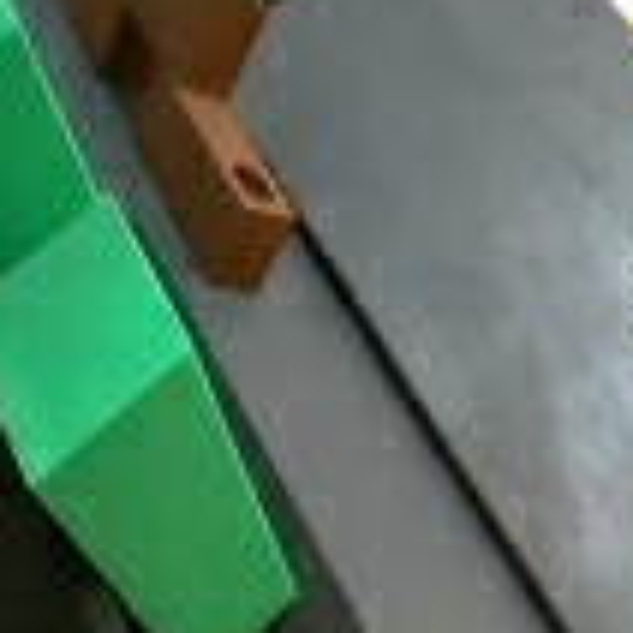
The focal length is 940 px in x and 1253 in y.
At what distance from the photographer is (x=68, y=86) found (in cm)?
41.0

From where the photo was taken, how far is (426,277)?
429mm

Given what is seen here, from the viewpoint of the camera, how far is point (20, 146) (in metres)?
0.206

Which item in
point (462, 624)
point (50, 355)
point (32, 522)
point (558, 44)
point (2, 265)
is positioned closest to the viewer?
point (50, 355)

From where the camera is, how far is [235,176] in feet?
1.265

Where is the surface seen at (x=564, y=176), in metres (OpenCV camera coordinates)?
(0.121, -0.051, 0.448)

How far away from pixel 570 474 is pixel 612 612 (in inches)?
1.83

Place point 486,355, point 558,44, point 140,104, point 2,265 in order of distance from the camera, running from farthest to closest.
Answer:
1. point 558,44
2. point 140,104
3. point 486,355
4. point 2,265

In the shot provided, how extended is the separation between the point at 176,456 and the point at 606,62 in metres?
0.371

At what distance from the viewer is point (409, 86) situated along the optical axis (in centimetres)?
47.8

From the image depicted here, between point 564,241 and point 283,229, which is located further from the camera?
point 564,241

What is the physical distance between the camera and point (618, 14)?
0.488 meters

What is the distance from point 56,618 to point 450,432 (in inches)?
9.57

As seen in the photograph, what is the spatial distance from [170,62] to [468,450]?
0.175 metres

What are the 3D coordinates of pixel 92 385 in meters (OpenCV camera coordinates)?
(-0.036, 0.008, 0.155)

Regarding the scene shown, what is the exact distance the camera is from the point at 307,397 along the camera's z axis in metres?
0.368

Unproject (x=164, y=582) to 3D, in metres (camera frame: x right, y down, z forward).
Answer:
(-0.030, 0.040, 0.192)

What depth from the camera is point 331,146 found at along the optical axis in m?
0.466

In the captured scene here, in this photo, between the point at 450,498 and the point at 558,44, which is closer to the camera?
the point at 450,498

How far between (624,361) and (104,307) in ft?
0.976

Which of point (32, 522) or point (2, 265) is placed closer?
point (32, 522)

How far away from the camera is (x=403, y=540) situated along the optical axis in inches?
13.54

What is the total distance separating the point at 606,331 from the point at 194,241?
18.3 centimetres
